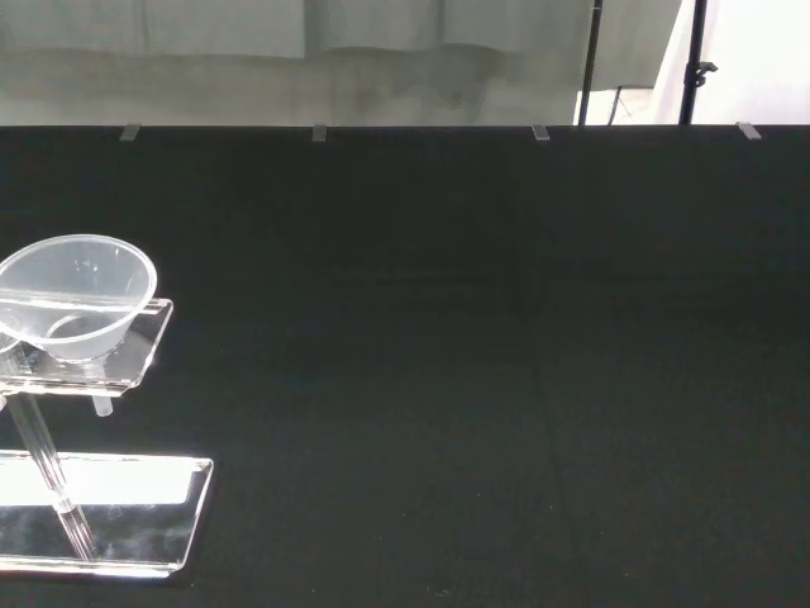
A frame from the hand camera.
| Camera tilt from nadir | 50° |
